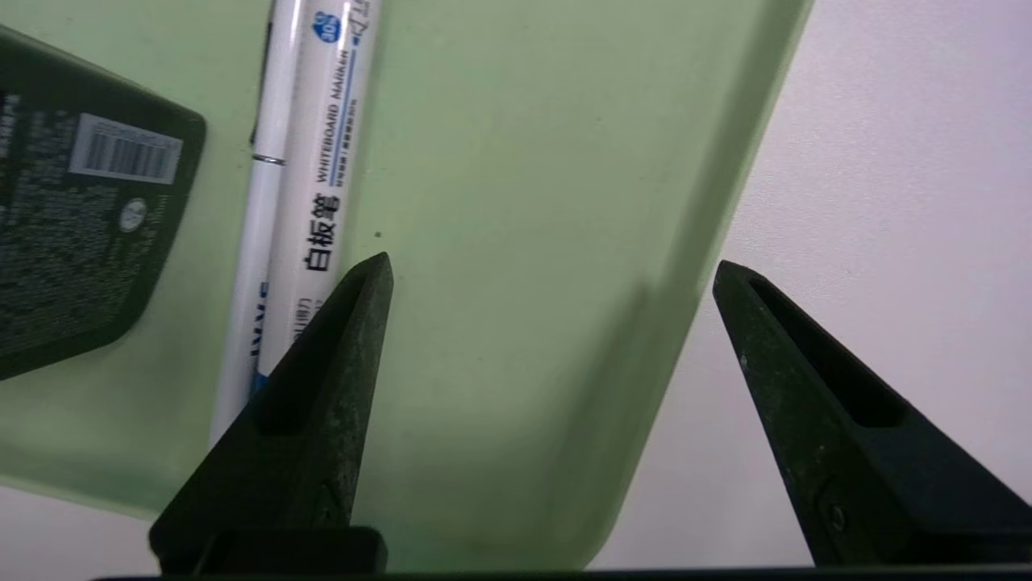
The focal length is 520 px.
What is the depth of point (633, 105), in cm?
13.9
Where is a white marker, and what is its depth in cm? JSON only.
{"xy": [323, 161], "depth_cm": 12.7}
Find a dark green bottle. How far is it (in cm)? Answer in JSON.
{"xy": [80, 210], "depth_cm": 9.7}
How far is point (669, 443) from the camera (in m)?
0.15
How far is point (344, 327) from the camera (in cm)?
9.8
